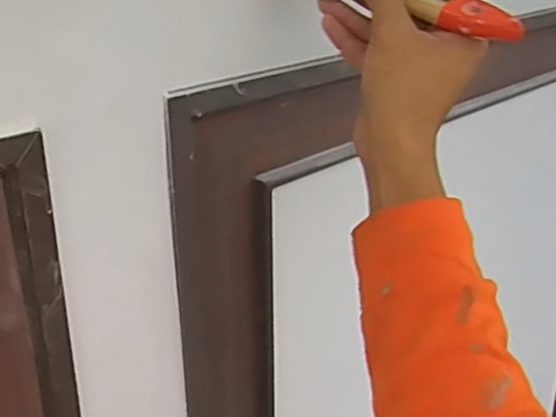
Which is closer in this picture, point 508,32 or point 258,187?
point 508,32

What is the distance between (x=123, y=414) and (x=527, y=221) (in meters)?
0.879

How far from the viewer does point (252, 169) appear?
544mm

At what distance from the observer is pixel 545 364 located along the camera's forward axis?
1.276 m

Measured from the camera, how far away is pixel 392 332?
14.51 inches

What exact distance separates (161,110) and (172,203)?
0.074 meters

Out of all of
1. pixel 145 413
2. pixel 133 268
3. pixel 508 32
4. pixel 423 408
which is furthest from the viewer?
pixel 145 413

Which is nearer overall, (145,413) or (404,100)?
(404,100)

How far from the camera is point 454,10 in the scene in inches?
15.57

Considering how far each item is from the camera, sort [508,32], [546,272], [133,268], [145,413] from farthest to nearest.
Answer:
[546,272] → [145,413] → [133,268] → [508,32]

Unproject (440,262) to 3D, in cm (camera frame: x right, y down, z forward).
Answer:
(8.9, 2.9, 36.2)

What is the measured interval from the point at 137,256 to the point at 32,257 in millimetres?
83

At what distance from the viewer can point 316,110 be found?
1.886ft

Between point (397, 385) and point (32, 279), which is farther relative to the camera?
point (32, 279)

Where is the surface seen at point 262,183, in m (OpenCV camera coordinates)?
(-0.014, -0.021, 0.546)

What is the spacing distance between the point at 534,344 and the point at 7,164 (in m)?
1.120

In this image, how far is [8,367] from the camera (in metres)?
0.429

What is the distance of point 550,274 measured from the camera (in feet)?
3.922

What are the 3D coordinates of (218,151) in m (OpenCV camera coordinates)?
(-0.046, -0.045, 0.504)

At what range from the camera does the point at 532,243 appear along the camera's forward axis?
1179mm

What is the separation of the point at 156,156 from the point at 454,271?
0.221 meters

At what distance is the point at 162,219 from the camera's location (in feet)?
1.573
